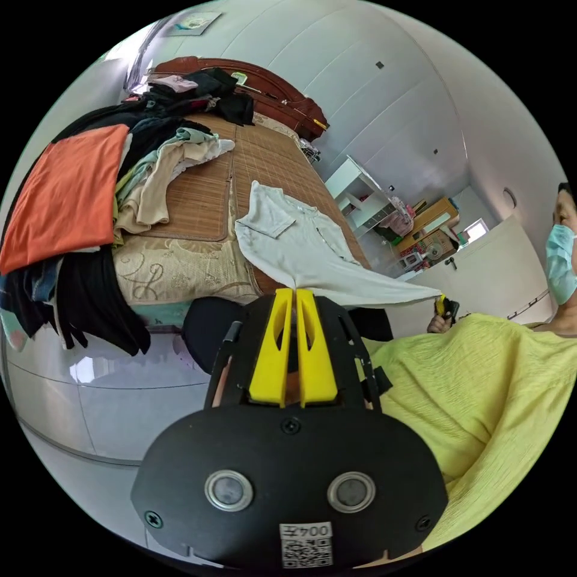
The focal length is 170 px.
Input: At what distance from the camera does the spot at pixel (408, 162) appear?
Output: Its depth is about 209.9 centimeters.
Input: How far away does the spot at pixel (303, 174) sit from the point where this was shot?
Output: 99.4 centimeters from the camera.
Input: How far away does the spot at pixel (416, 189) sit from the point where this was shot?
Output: It's roughly 275.2 centimeters from the lens.
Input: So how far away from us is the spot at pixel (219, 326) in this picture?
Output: That's 31.7 centimeters.
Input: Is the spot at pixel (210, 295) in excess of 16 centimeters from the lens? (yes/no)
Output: yes
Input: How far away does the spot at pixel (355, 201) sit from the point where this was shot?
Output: About 236.8 centimeters.
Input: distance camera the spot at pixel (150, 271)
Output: Depth: 25.3 centimeters.
